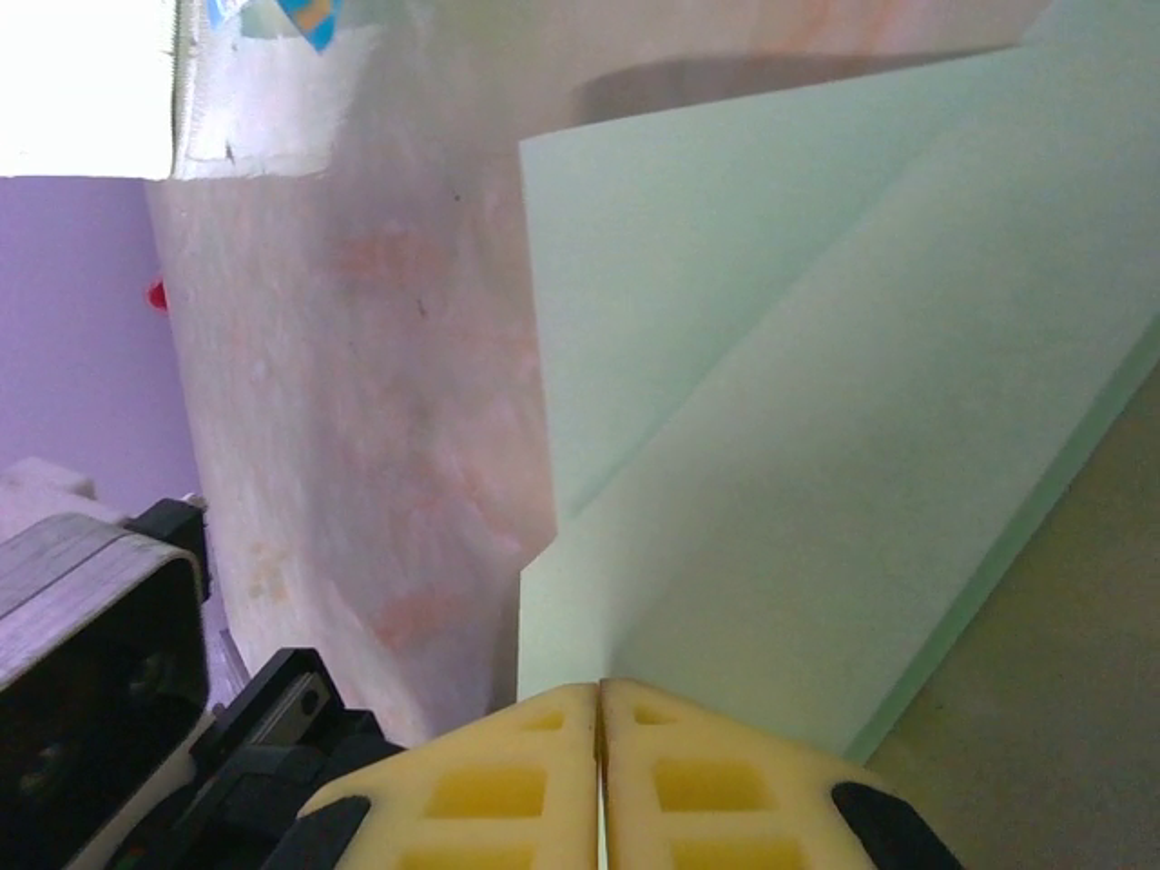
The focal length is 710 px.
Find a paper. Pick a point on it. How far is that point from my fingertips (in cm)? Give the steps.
Where the fingertips would meet: at (598, 712), depth ≈ 9.3 cm
Paper: at (783, 562), depth ≈ 8.4 cm
Forward = object depth - fingertip depth = 8.4 - 9.3 = -0.9 cm
Right of the fingertips ≈ 2.2 cm
Down from the fingertips ≈ -2.1 cm
Straight-line distance = √(forward² + right² + down²) = √((-0.9)² + 2.2² + (-2.1)²) = 3.2 cm
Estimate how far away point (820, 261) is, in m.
0.073
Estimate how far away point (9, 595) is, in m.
0.098
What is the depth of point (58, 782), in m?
0.099
